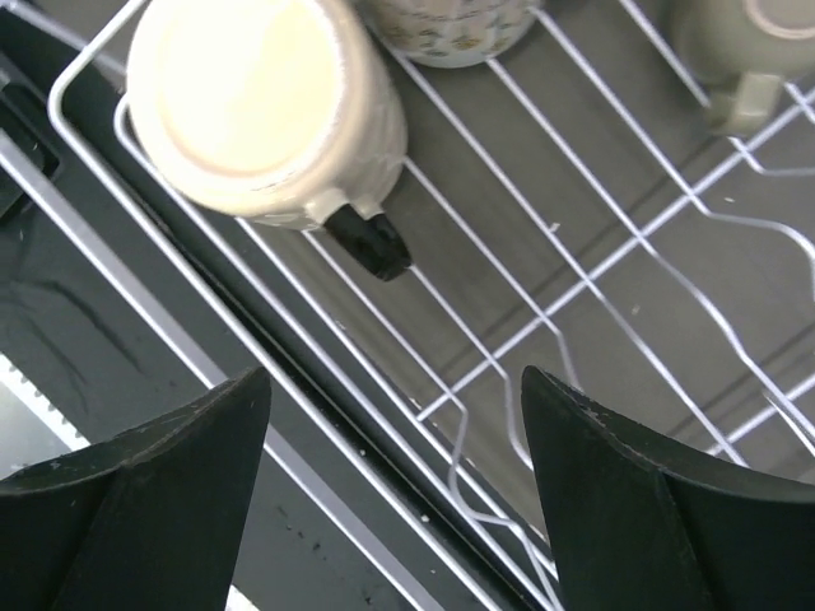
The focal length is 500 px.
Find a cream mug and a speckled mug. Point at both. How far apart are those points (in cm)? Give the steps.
Cream mug: pixel (268, 115), depth ≈ 15.9 cm
Speckled mug: pixel (439, 32), depth ≈ 18.9 cm
Difference in the image plane ≈ 7.2 cm
Depth difference = 18.9 − 15.9 = 3.0 cm
Total distance = √(difference in the image plane² + depth difference²) = √(7.2² + 3.0²) = 7.8 cm
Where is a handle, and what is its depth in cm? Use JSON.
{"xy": [372, 241], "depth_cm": 18.6}
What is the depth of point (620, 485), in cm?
8.2
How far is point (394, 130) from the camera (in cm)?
20.4
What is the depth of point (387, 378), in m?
0.274
